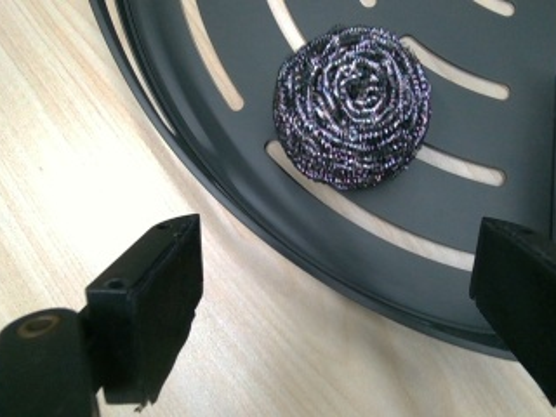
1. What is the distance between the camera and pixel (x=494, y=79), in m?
Close to 0.170 meters.
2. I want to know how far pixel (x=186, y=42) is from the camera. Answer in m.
0.186 meters.
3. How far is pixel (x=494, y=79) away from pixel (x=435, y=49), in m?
Looks like 0.031 meters.
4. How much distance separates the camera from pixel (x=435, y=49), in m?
Somewhere near 0.175 meters.
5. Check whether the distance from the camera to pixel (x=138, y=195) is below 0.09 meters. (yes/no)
no
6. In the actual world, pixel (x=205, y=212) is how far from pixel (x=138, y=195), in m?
It comes to 0.034 meters.
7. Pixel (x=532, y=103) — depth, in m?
That's 0.168 meters.
